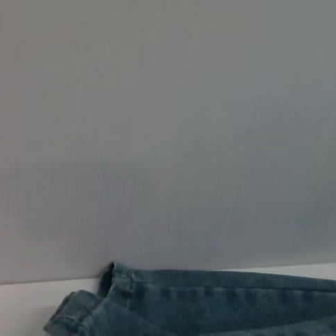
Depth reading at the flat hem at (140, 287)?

350 mm.

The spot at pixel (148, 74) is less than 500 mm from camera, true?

Yes.

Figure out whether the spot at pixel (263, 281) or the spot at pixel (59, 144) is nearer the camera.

The spot at pixel (59, 144).

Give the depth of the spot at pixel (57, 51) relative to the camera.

215 mm.

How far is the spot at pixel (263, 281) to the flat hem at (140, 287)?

110 mm.

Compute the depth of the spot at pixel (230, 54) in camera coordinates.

239 mm.

